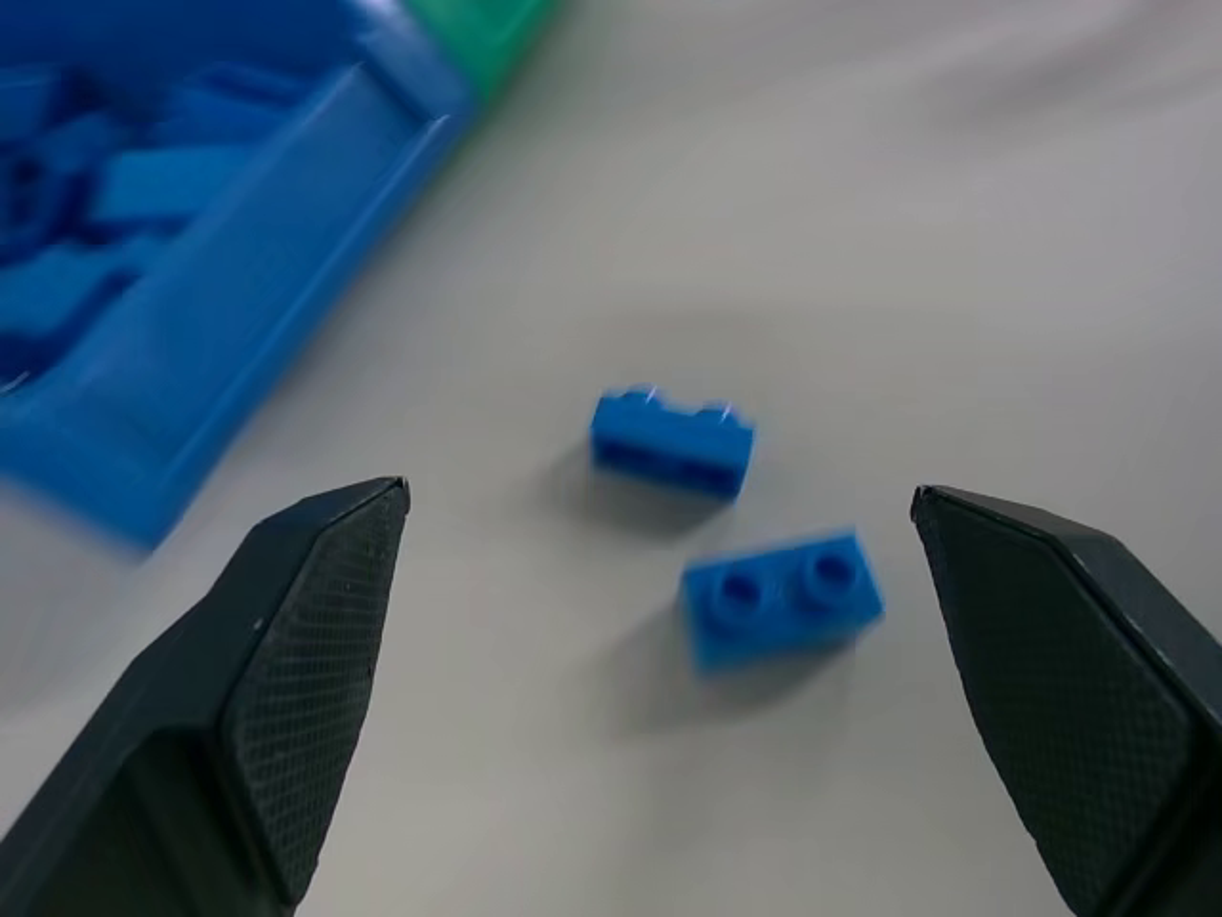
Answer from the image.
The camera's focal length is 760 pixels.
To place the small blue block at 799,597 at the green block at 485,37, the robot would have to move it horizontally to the left in the image.
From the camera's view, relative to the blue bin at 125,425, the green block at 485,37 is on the right.
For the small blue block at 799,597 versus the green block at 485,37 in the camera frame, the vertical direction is down.
